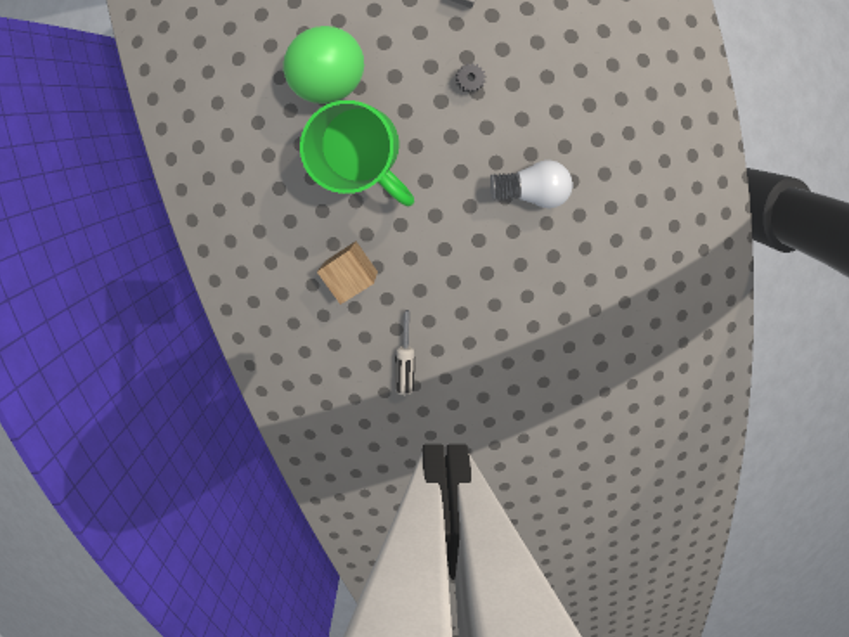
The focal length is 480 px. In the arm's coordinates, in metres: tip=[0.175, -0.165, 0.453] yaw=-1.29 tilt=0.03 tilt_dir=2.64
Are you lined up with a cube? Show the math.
Cube: at (347, 272)
Spot straight below the gripper: (432, 231)
Gap right in the image ≈ -0.080 m
Gap up in the image ≈ -0.033 m
Image right, in the arm's axes = (cos(yaw), sin(yaw)) = (cos(-1.29), sin(-1.29)) = (0.277, -0.961)
Image up, in the arm's axes = (-sin(yaw), cos(yaw)) = (0.961, 0.277)
Move = gap right * image right + gap up * image up = -0.080 * (0.277, -0.961) + (-0.033) * (0.961, 0.277) = (-0.054, 0.068) m
Goal = tip + move = (0.175, -0.165) + (-0.054, 0.068) = (0.121, -0.097) m
Distance to move = sqrt((-0.054)^2 + 0.068^2) = 0.087 m
Lined up (within 0.02 m)? 0.087 >= 0.02, so no
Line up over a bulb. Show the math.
Bulb: at (534, 184)
Spot straight below the gripper: (432, 231)
Gap right in the image ≈ 0.092 m
Gap up in the image ≈ 0.055 m
Image right, in the arm's axes = (cos(yaw), sin(yaw)) = (cos(-1.29), sin(-1.29)) = (0.277, -0.961)
Image up, in the arm's axes = (-sin(yaw), cos(yaw)) = (0.961, 0.277)
Move = gap right * image right + gap up * image up = 0.092 * (0.277, -0.961) + 0.055 * (0.961, 0.277) = (0.078, -0.073) m
Goal = tip + move = (0.175, -0.165) + (0.078, -0.073) = (0.253, -0.238) m
Distance to move = sqrt(0.078^2 + (-0.073)^2) = 0.107 m
Lined up to begin with (within 0.02 m)? 0.107 >= 0.02, so no
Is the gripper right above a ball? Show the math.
Ball: at (323, 64)
Spot straight below the gripper: (432, 231)
Gap right in the image ≈ -0.093 m
Gap up in the image ≈ 0.157 m
Image right, in the arm's axes = (cos(yaw), sin(yaw)) = (cos(-1.29), sin(-1.29)) = (0.277, -0.961)
Image up, in the arm's axes = (-sin(yaw), cos(yaw)) = (0.961, 0.277)
Move = gap right * image right + gap up * image up = -0.093 * (0.277, -0.961) + 0.157 * (0.961, 0.277) = (0.125, 0.133) m
Goal = tip + move = (0.175, -0.165) + (0.125, 0.133) = (0.300, -0.032) m
Distance to move = sqrt(0.125^2 + 0.133^2) = 0.183 m
Lined up (within 0.02 m)? 0.183 >= 0.02, so no
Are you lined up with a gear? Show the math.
Gear: at (466, 82)
Spot straight below the gripper: (432, 231)
Gap right in the image ≈ 0.029 m
Gap up in the image ≈ 0.147 m
Image right, in the arm's axes = (cos(yaw), sin(yaw)) = (cos(-1.29), sin(-1.29)) = (0.277, -0.961)
Image up, in the arm's axes = (-sin(yaw), cos(yaw)) = (0.961, 0.277)
Move = gap right * image right + gap up * image up = 0.029 * (0.277, -0.961) + 0.147 * (0.961, 0.277) = (0.149, 0.013) m
Goal = tip + move = (0.175, -0.165) + (0.149, 0.013) = (0.324, -0.152) m
Distance to move = sqrt(0.149^2 + 0.013^2) = 0.150 m
Lined up (within 0.02 m)? 0.150 >= 0.02, so no
